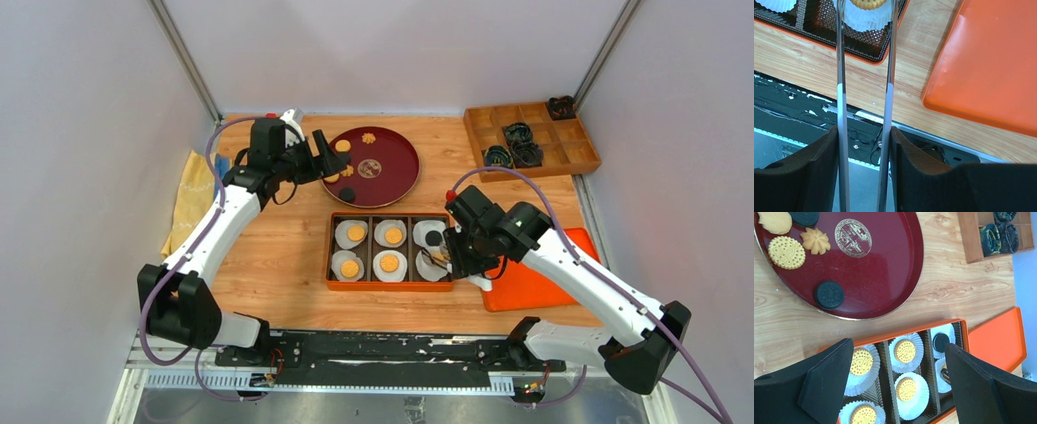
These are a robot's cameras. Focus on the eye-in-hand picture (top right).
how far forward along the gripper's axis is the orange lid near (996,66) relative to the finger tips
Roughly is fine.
0.13 m
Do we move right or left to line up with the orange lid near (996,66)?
Right
